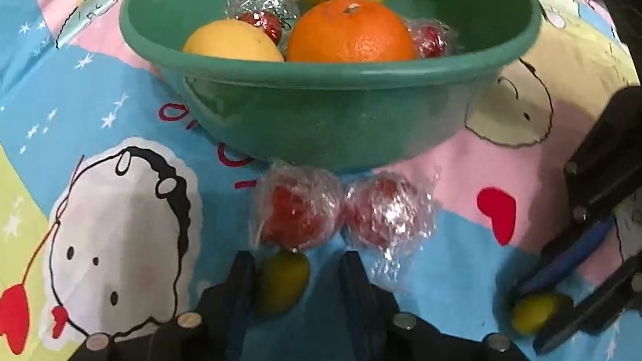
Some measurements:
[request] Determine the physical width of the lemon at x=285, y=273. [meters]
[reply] 0.017 meters.
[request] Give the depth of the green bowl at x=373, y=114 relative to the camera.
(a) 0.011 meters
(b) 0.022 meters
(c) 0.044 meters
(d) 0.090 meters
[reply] d
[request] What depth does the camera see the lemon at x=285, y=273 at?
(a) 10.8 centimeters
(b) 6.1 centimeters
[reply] a
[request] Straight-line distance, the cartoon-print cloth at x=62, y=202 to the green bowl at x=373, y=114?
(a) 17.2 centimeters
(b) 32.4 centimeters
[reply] a
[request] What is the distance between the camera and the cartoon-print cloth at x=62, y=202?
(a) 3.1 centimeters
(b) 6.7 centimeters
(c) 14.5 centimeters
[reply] c
